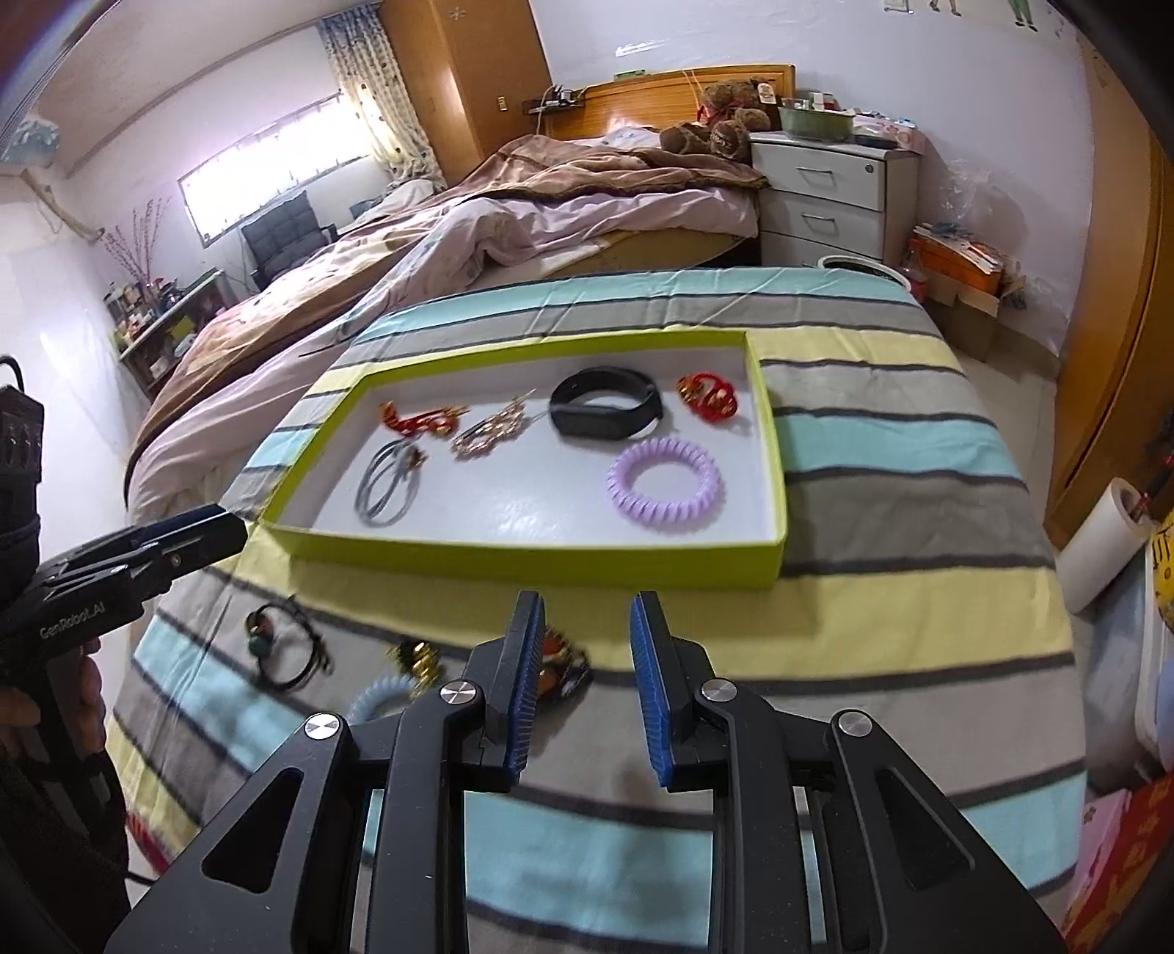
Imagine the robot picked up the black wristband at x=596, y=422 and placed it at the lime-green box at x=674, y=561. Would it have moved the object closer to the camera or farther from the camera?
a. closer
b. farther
a. closer
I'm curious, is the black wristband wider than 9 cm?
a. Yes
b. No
b. No
